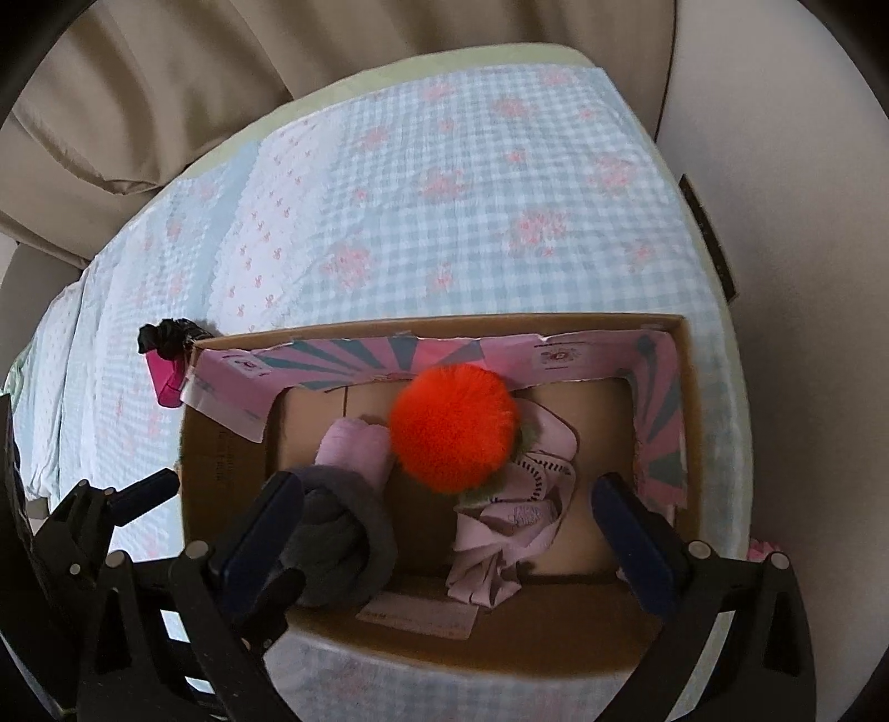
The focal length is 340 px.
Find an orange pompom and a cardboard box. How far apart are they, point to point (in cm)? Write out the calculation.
Orange pompom: at (455, 420), depth ≈ 16.9 cm
Cardboard box: at (572, 620), depth ≈ 13.7 cm
Offset in the image plane ≈ 12.4 cm
Depth offset = 16.9 - 13.7 = 3.2 cm
Distance = sqrt(offset in the image plane^2 + depth offset^2) = sqrt(12.4^2 + 3.2^2) = 12.8 cm
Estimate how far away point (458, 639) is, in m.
0.130
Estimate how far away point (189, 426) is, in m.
0.192
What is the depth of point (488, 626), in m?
0.140
